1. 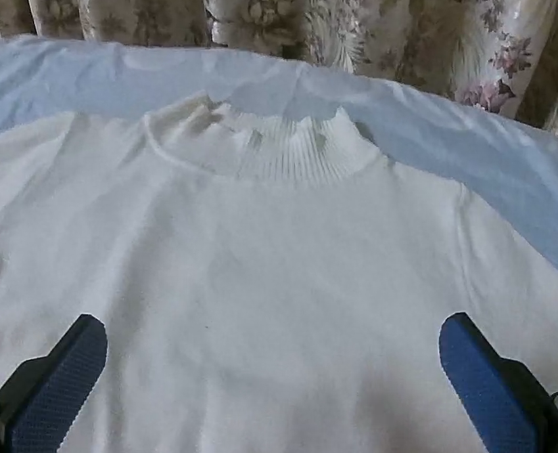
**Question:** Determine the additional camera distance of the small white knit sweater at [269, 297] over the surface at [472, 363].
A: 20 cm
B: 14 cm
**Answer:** B: 14 cm

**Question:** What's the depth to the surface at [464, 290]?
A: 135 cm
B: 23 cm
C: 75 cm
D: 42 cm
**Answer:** B: 23 cm

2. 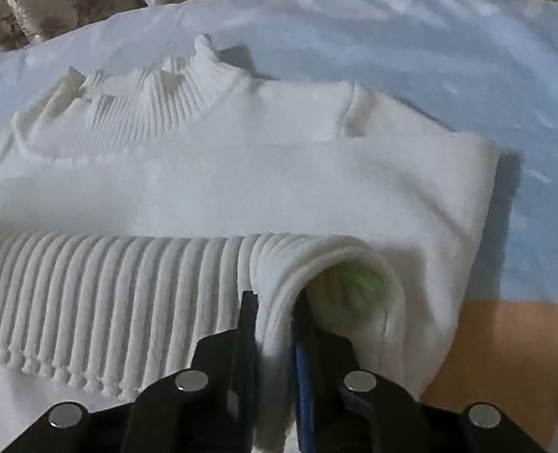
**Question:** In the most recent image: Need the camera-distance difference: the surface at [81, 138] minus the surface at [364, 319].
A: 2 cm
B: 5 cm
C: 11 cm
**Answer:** C: 11 cm

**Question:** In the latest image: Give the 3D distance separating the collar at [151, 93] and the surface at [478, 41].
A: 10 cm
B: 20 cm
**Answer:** B: 20 cm

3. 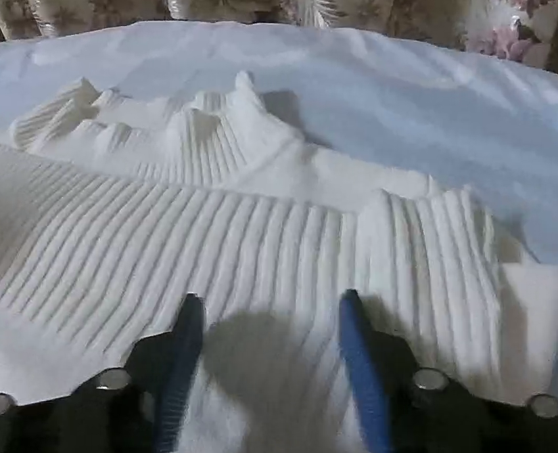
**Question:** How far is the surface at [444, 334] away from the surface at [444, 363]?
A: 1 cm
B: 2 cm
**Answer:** A: 1 cm

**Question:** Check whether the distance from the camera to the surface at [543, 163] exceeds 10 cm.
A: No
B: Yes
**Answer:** B: Yes

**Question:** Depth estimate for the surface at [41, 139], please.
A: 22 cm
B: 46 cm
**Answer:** A: 22 cm

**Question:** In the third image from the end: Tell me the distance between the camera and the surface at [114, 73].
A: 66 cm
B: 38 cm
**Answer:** B: 38 cm

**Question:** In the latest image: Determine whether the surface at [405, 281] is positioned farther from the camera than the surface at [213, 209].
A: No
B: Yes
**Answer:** A: No

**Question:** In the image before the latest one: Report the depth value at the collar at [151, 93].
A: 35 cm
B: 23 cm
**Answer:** B: 23 cm

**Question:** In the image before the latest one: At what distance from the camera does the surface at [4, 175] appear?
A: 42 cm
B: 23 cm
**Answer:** B: 23 cm

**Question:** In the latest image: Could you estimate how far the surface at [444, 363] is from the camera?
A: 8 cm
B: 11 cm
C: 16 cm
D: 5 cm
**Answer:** B: 11 cm

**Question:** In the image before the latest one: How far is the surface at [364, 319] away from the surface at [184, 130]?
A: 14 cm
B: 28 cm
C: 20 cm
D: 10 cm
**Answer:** A: 14 cm

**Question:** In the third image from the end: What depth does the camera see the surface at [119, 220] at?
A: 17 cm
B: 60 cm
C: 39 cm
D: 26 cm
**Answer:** D: 26 cm

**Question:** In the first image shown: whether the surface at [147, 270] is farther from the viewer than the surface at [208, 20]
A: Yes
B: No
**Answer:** B: No

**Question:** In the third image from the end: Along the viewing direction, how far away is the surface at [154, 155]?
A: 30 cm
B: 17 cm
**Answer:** A: 30 cm

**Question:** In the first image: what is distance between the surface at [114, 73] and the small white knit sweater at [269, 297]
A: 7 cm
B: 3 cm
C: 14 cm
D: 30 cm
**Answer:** D: 30 cm

